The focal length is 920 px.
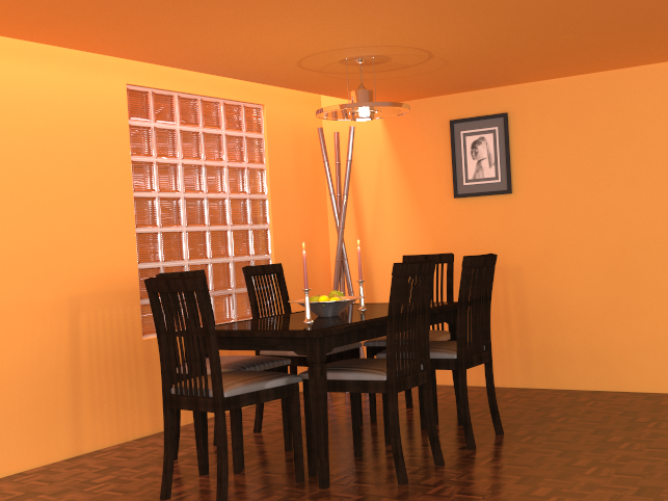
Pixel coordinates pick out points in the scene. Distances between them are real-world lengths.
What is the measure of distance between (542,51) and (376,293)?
202cm

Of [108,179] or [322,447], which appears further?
[108,179]

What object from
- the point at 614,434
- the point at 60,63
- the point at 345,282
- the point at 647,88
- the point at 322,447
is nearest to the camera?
the point at 322,447

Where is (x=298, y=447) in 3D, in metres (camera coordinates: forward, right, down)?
(3.43, -0.13, 0.73)

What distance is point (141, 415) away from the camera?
4491 millimetres

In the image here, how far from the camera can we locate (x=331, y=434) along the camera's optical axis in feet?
14.0

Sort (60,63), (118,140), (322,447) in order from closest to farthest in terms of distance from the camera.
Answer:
(322,447) < (60,63) < (118,140)

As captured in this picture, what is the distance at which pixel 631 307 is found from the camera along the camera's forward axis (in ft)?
15.9

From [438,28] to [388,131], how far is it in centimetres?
197

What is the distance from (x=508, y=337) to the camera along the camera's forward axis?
17.2 feet

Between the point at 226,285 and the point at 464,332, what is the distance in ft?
5.58

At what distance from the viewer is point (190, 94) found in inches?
193

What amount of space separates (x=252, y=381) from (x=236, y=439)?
0.45m

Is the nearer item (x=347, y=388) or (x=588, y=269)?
(x=347, y=388)

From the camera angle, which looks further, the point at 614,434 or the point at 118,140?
the point at 118,140

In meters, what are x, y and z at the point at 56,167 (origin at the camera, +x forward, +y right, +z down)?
(4.14, -1.23, -0.37)

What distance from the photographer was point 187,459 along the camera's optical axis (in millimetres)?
3934

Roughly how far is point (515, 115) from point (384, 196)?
966 mm

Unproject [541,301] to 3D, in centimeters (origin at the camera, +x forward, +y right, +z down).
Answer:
(512, 116, 29)

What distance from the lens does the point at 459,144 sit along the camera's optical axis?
211 inches

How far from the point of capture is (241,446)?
12.2 feet

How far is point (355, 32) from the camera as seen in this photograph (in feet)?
12.1

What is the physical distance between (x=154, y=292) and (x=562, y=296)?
103 inches
